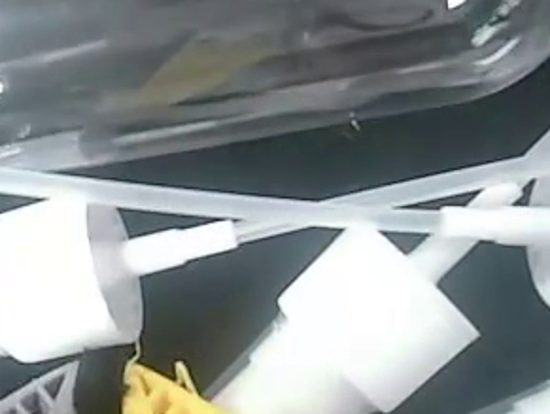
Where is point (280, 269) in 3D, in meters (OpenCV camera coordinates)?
(0.001, 0.010, 0.134)

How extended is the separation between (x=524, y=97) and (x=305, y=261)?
0.04 meters

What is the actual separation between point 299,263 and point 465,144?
3.1 cm

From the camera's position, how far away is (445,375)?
0.13 m

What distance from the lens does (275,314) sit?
0.13 m

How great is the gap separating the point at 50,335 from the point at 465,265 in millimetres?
63

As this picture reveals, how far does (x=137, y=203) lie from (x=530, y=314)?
6.1 cm

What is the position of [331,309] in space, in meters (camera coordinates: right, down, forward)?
(0.007, 0.013, 0.113)

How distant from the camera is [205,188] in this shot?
136 mm

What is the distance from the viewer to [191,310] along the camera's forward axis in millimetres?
134

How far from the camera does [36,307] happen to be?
11.4cm

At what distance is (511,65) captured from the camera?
134 millimetres

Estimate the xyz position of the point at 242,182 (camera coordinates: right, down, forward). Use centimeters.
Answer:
(-0.5, -0.4, 13.6)

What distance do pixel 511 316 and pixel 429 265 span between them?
2.3 cm

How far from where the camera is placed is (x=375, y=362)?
11.2 cm

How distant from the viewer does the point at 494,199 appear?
11.9 centimetres

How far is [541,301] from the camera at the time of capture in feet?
0.43
